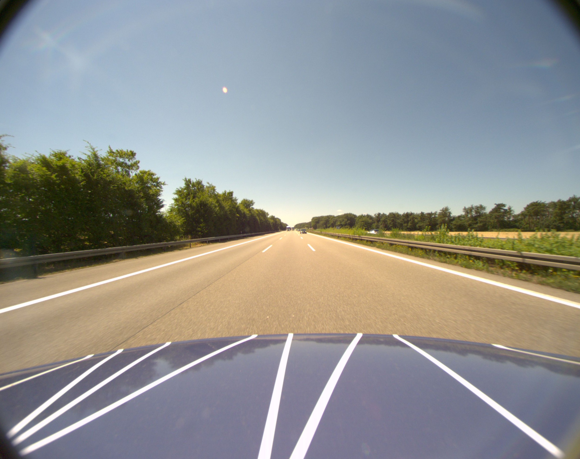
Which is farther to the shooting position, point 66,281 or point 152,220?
point 152,220

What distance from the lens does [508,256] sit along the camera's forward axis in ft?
19.9

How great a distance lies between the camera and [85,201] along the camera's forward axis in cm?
1206

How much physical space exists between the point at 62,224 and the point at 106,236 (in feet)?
7.88

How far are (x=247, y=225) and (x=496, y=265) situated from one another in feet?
150

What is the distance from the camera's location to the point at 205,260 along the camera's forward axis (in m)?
11.7

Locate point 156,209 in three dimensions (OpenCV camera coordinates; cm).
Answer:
(-1204, -197, 1814)

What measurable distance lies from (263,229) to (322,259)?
6334 cm

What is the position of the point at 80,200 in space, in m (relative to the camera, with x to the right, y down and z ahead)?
(-11.97, -1.75, 11.55)

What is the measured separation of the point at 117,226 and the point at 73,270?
4.94 metres

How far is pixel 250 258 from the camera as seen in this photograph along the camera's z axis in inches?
467

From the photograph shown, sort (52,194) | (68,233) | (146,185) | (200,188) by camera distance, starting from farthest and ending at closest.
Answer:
1. (200,188)
2. (146,185)
3. (68,233)
4. (52,194)

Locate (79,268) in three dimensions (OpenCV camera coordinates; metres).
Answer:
(-11.14, 1.91, 10.71)

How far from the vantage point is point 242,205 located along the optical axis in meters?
49.6

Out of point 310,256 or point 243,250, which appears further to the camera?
point 243,250

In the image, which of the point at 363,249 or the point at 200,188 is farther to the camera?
the point at 200,188

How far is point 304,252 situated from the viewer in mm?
13571

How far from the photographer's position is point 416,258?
9.81m

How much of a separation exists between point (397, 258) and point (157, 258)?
14311mm

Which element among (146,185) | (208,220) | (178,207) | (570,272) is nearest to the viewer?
(570,272)

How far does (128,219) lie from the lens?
1547 centimetres

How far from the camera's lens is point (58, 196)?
10447 millimetres

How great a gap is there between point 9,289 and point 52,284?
3.16 feet
